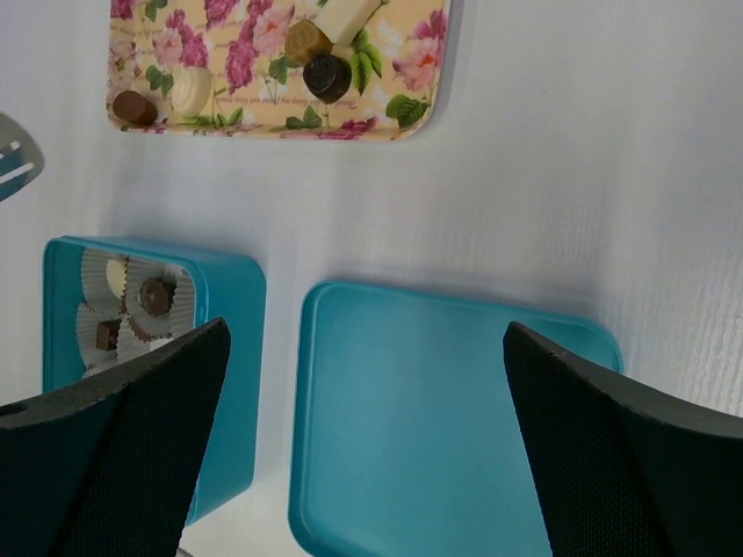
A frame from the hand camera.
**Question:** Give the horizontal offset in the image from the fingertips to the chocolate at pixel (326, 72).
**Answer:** 0.025 metres left

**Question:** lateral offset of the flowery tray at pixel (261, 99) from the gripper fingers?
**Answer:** 0.075 metres left

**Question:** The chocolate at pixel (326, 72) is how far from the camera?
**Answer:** 0.267 metres

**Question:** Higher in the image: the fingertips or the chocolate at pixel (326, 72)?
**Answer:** the chocolate at pixel (326, 72)

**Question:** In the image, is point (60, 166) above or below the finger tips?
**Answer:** above

